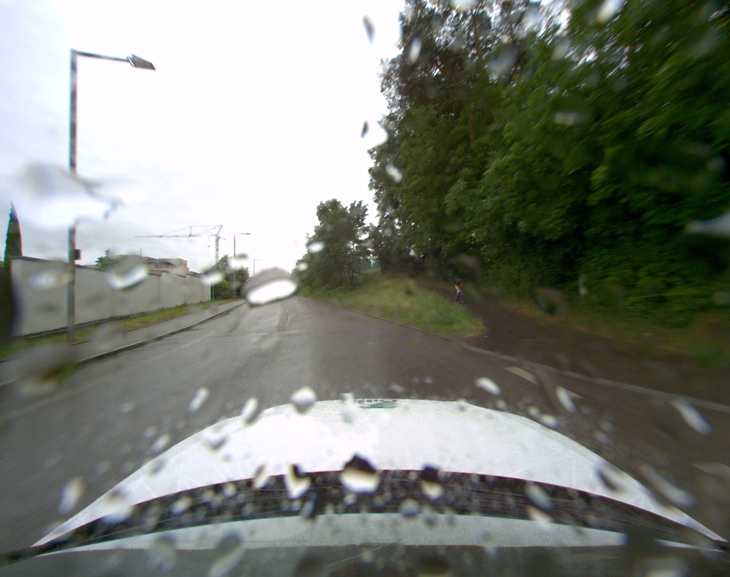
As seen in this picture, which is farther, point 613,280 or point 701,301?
point 613,280

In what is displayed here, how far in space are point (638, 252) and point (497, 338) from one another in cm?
383

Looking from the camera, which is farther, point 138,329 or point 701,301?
point 138,329

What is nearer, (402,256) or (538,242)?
(538,242)

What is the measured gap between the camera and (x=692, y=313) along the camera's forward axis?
6.10 m

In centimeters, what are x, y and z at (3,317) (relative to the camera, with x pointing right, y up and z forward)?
(-958, -75, 831)

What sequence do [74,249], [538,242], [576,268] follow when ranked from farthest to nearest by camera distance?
[538,242]
[576,268]
[74,249]

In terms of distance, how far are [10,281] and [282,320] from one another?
8032 millimetres

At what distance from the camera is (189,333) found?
1084 cm

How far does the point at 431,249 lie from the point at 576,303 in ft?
45.9

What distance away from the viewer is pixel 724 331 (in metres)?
5.34

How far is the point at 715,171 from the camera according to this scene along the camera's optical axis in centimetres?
555

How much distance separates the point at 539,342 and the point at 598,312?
8.23 ft

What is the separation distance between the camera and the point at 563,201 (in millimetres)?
8284

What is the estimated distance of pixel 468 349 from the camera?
21.8 ft

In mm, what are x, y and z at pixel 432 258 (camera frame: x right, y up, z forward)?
(5305, 2315, 24104)

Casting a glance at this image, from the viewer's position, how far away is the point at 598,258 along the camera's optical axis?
8.27 meters

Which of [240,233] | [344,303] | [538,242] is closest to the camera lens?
[538,242]

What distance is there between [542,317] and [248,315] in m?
13.8

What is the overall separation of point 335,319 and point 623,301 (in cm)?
948

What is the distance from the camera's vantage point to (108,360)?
22.9ft

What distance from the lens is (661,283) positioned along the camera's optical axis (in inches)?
272

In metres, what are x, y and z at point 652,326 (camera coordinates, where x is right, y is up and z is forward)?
(6.20, -0.81, 6.58)
